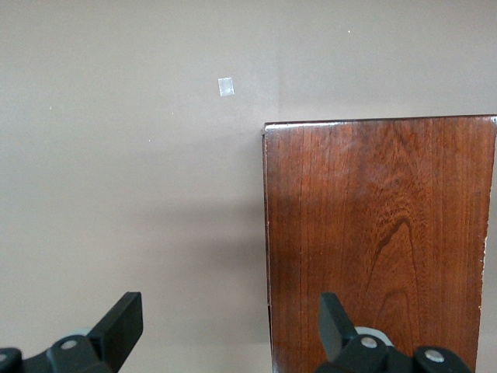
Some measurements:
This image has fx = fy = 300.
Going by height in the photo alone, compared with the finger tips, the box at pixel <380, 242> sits higher.
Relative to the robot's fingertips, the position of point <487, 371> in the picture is lower.
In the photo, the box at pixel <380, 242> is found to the right of the gripper.
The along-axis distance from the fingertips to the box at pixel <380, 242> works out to 18.8cm.
